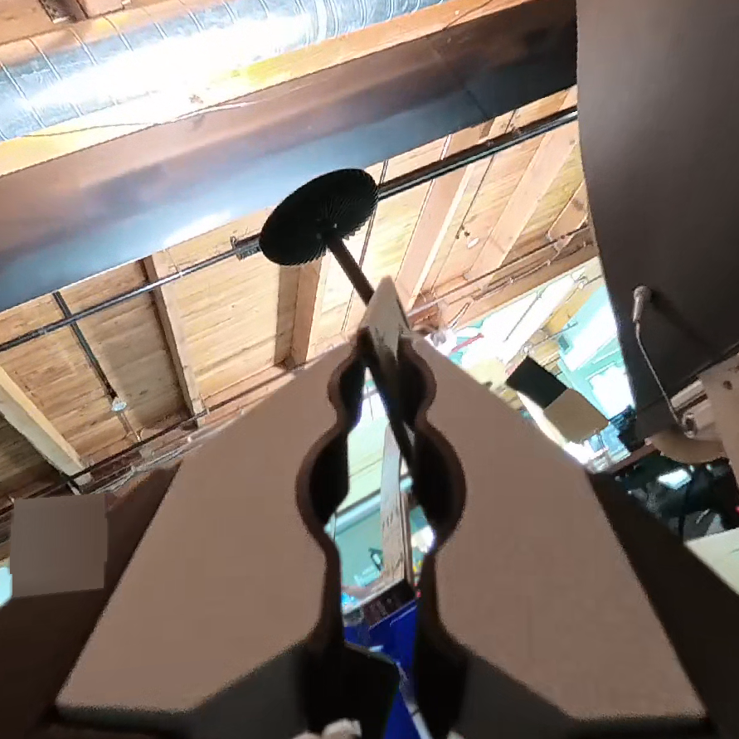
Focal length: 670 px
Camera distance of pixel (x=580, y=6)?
approximately 21.0 inches

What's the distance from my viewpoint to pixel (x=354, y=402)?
approximately 4.9 inches

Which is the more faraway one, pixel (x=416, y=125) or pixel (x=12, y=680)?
pixel (x=416, y=125)

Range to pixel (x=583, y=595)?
approximately 2.9 inches

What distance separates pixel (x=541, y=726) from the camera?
approximately 2.5 inches

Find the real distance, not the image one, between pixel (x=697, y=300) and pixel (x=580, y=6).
approximately 12.1 inches

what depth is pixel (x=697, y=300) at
approximately 13.8 inches

